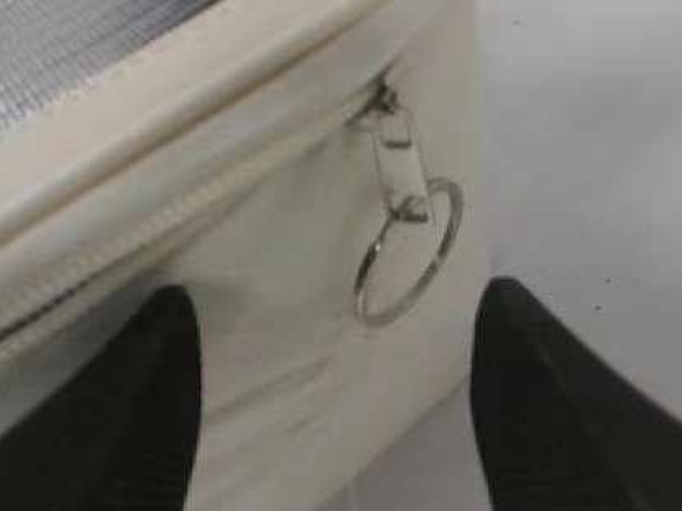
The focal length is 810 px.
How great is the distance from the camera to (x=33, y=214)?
3.82 inches

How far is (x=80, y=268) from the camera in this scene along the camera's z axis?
0.334ft

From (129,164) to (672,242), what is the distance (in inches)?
7.80

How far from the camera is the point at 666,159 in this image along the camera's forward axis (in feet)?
0.876

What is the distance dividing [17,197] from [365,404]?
4.55 inches

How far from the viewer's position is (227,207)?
118 millimetres

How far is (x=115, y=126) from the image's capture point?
0.099 m

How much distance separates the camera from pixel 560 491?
0.278 ft

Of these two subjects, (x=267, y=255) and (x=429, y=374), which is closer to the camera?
(x=267, y=255)

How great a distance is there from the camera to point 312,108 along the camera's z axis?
0.109 m

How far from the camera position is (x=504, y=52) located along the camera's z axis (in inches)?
12.18

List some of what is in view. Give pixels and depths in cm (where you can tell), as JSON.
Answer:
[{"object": "slider", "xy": [383, 119]}, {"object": "zipper track", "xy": [144, 230], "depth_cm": 10.4}]

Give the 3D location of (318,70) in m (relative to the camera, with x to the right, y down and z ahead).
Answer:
(-0.003, -0.025, 0.107)

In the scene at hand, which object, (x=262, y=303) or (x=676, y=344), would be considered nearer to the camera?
(x=262, y=303)

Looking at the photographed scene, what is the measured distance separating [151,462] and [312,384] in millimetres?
74

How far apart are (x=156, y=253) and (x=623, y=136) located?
0.208 meters

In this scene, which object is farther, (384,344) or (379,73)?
(384,344)

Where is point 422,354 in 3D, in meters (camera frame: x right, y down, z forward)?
(0.020, 0.024, 0.201)
